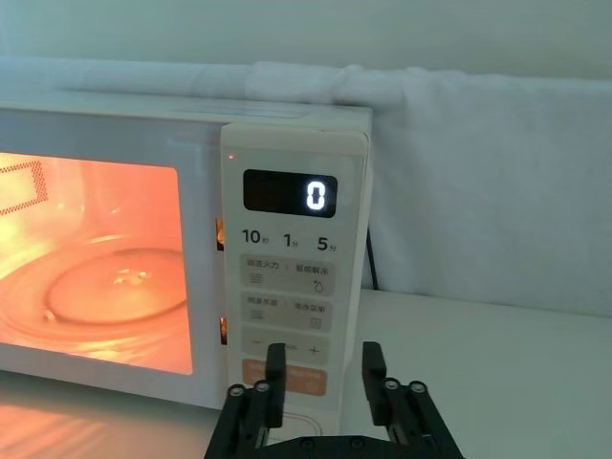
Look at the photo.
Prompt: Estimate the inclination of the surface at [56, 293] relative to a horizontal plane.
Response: 3°.

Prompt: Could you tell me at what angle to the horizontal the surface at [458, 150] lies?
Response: 90°.

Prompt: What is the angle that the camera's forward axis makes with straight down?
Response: 68°.

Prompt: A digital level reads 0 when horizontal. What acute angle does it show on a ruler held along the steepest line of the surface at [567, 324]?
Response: 0°.

